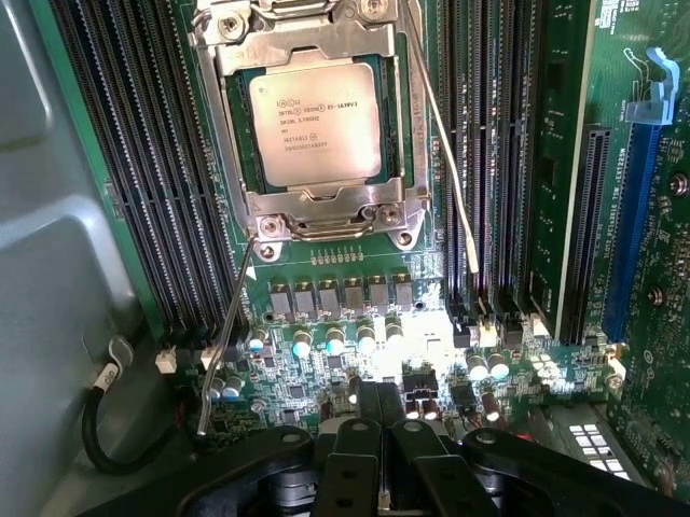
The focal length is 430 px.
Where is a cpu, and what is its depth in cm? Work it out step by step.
Pixel: (315, 121)
Endpoints: (255, 134), (378, 117)
Apparent size = √((378 − 255)² + (134 − 117)²) = 124 px
Actual size ≈ 4.3 cm
Depth = focal length × actual size ÷ apparent size = 430 × 4.3 ÷ 124 = 14.9 cm
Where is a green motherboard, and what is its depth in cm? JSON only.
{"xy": [356, 323], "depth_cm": 19.0}
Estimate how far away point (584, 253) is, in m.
0.164
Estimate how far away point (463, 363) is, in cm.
19.9
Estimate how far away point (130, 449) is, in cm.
17.7
